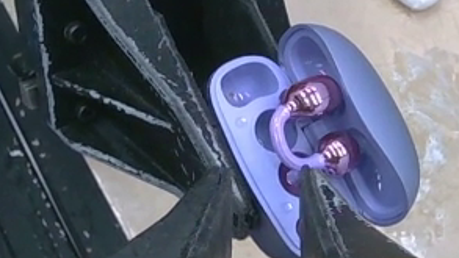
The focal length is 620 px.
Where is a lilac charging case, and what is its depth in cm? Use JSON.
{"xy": [248, 86], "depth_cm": 18.0}
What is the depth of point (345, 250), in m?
0.092
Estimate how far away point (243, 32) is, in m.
0.198
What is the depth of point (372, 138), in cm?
16.2
